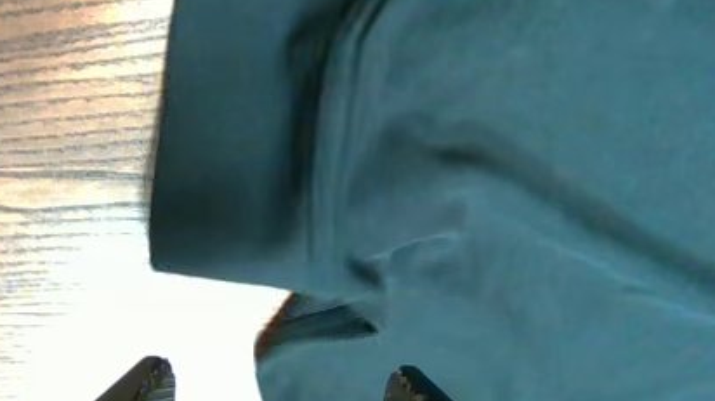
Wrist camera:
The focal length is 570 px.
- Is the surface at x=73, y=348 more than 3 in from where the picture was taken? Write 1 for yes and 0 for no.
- 1
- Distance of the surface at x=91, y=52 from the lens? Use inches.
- 6.1 in
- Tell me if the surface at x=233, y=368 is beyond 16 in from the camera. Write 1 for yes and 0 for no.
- 0
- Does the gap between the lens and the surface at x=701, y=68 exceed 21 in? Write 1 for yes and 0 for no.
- 0
